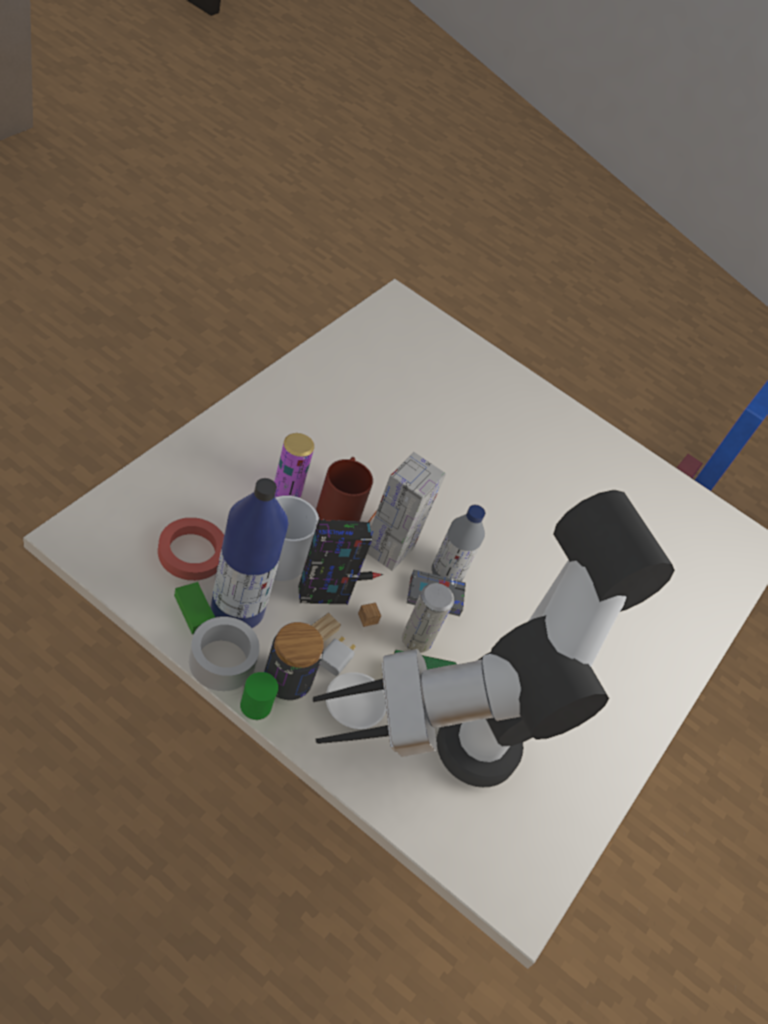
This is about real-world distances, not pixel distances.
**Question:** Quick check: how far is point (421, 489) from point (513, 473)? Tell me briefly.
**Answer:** 41 cm or so.

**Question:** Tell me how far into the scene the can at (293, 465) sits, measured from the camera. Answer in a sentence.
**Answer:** The camera is 177 cm from the can at (293, 465).

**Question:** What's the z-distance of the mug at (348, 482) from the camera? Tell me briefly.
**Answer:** Looks like 185 cm.

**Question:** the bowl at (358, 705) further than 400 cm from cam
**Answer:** No.

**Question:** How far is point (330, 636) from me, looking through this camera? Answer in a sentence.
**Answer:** Point (330, 636) sits about 170 cm away.

